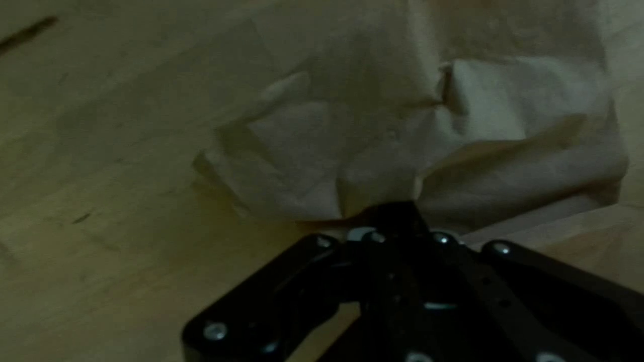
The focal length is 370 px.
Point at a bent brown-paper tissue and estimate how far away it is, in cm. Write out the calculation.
Position in the image: (439, 108)
Endpoints: (244, 116), (614, 116)
Size in pixels = 614 - 244 = 370 px
Actual size ~ 16.3 cm
Distance = focal length * actual size / size in pixels = 370 * 16.3 / 370 = 16.3 cm
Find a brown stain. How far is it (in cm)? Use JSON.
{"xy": [23, 36], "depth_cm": 12.8}
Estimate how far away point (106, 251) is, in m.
0.16
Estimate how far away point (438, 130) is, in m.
0.15
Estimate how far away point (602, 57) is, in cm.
15.8
